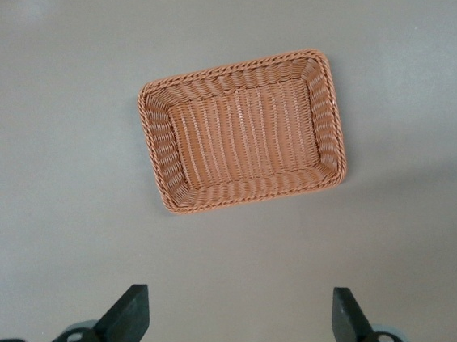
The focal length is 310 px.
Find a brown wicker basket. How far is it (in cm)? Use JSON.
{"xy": [248, 130], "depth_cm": 61.2}
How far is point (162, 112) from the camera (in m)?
0.599
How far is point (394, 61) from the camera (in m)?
0.589
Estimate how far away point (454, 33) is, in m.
0.578
